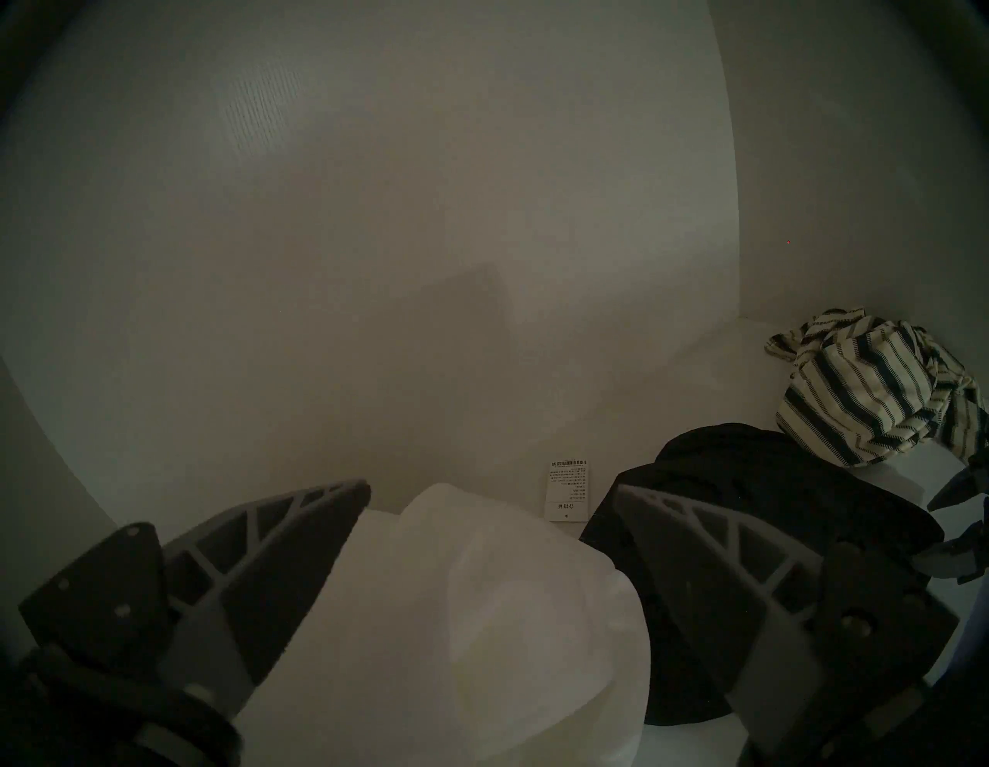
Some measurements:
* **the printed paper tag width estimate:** 5.0 cm
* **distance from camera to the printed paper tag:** 47.8 cm
